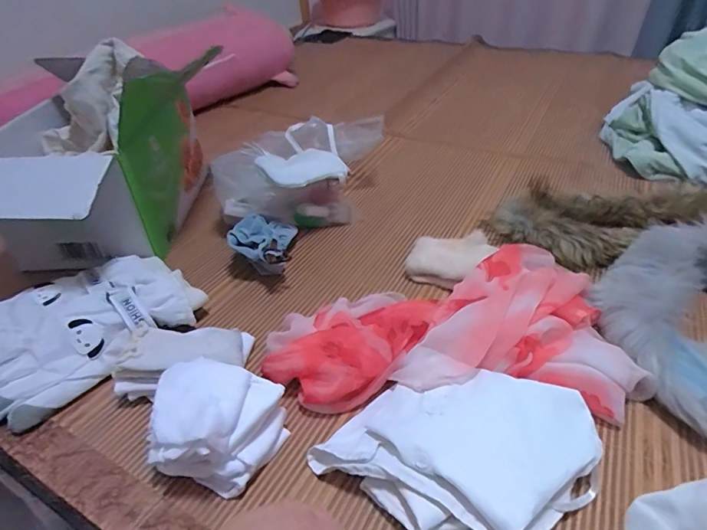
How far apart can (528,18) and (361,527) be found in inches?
76.36

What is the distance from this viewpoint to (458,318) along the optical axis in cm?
46.3

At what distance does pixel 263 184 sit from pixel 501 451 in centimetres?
46.8

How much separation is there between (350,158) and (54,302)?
1.653 feet

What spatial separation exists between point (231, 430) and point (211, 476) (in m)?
0.045

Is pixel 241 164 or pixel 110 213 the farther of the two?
pixel 241 164

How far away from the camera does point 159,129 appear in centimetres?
68.5

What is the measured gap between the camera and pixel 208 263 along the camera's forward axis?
0.673 metres

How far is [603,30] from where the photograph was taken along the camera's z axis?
168.1cm

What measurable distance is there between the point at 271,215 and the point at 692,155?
0.760m

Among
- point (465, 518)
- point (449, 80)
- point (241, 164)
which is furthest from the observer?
point (449, 80)

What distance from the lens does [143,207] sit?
616 millimetres

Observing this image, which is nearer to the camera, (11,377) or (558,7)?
(11,377)

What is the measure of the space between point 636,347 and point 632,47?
177.1 centimetres

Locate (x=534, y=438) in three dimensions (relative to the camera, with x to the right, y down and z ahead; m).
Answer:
(0.151, 0.145, 0.362)

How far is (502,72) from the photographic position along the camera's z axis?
4.004 feet

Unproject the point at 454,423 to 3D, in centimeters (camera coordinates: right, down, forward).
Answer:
(8.6, 13.5, 36.8)

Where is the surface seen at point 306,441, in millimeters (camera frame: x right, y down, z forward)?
(-46, 172, 422)

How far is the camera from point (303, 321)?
0.501m

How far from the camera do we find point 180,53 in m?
1.016

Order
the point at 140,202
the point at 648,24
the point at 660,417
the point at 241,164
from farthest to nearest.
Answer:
the point at 648,24, the point at 241,164, the point at 140,202, the point at 660,417

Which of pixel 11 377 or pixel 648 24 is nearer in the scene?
pixel 11 377

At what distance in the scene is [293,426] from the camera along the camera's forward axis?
43.7cm
